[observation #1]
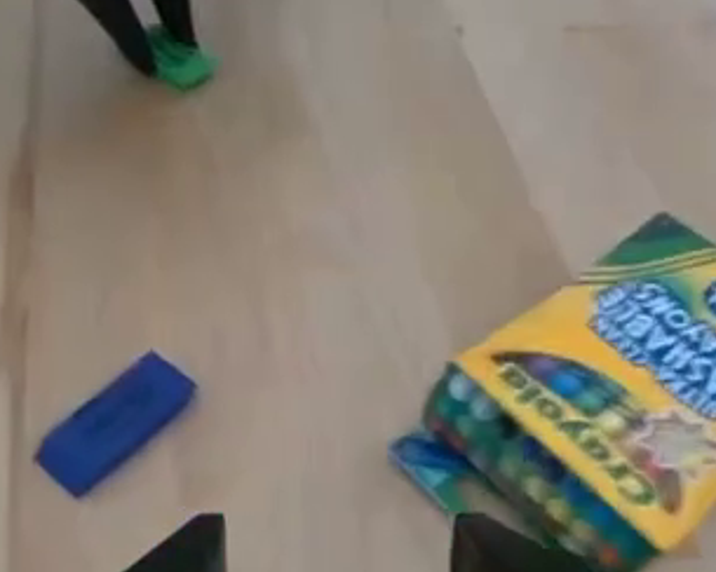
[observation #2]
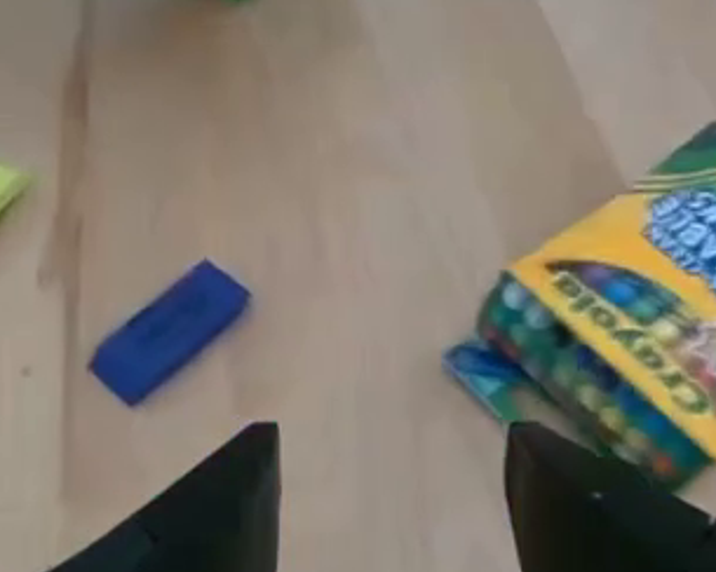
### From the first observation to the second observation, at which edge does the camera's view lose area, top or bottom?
Top

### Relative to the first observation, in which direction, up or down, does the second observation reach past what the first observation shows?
Down

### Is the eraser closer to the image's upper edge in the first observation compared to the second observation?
No

